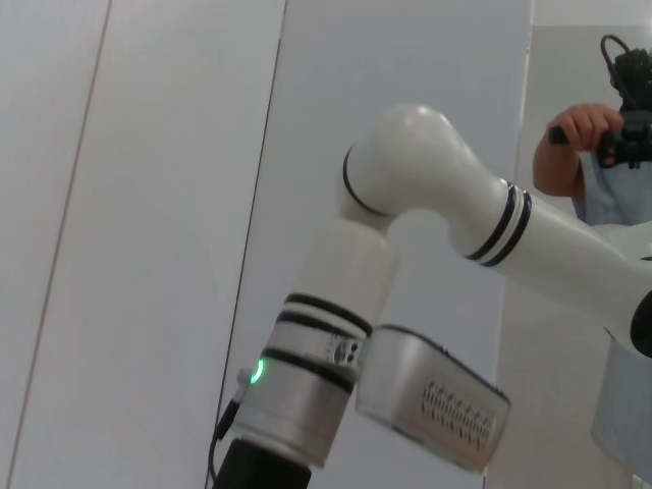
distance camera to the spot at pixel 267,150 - 99.5 centimeters.
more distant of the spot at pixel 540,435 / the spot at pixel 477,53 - The spot at pixel 540,435.
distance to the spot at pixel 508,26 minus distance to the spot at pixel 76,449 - 32.5 centimeters.
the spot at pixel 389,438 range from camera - 87.8 centimeters.
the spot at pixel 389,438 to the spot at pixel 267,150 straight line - 47.8 centimeters.
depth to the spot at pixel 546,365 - 175.7 centimeters.
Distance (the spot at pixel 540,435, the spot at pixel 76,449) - 142.2 centimeters.
